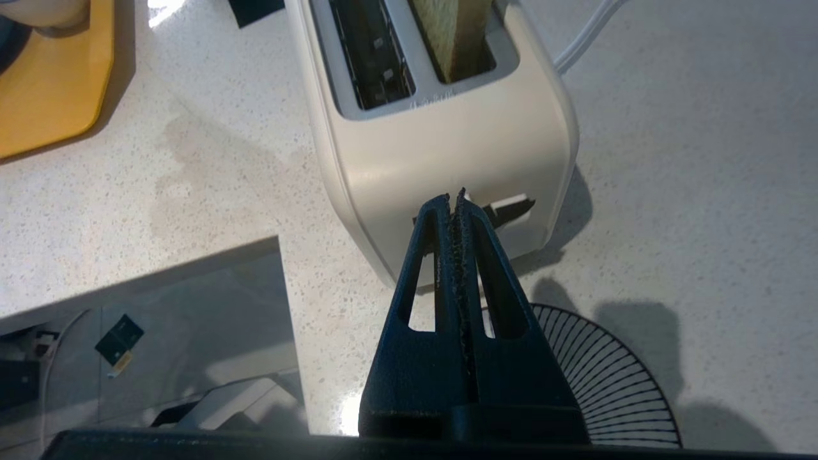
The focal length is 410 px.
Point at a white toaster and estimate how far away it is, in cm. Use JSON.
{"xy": [422, 138], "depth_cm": 19.3}
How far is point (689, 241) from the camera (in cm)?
32.3
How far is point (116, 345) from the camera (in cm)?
126.1
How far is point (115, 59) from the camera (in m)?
0.47
